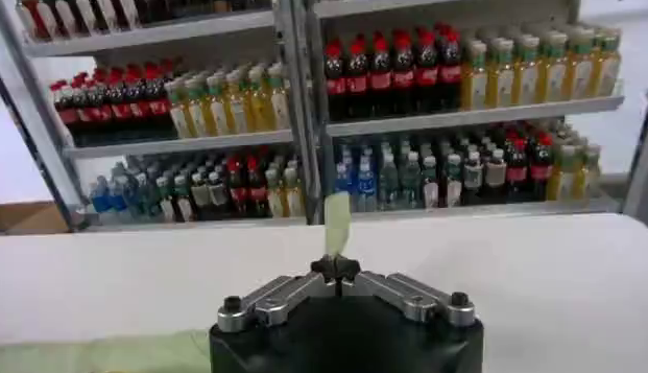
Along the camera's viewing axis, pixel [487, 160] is 3.7 feet out.
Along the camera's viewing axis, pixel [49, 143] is 6.5 feet out.
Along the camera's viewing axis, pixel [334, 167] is 4.1 feet out.
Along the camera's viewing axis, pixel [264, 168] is 4.2 feet out.
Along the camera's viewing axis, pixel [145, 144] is 4.0 feet out.
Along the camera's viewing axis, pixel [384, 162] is 3.8 feet out.
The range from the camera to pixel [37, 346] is 1.1 feet.
